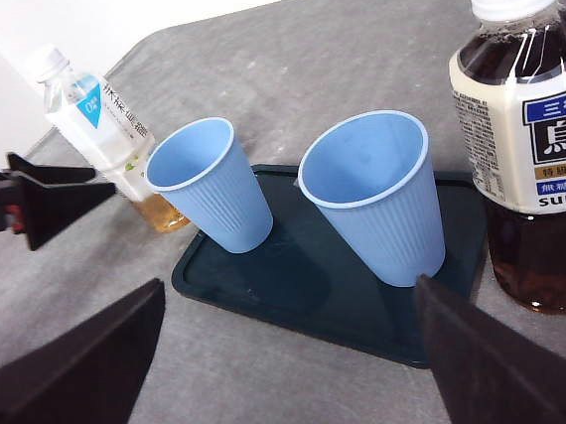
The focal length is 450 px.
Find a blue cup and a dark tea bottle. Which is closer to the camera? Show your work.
Blue cup: pixel (365, 173), depth ≈ 32.3 cm
Dark tea bottle: pixel (524, 76), depth ≈ 17.1 cm
Compare the depths: 17.1 < 32.3
Closer to the camera: dark tea bottle
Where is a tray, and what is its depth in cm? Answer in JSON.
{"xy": [302, 282], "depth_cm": 36.0}
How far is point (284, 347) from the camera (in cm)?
33.1
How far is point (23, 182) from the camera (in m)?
0.374
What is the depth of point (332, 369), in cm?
30.5
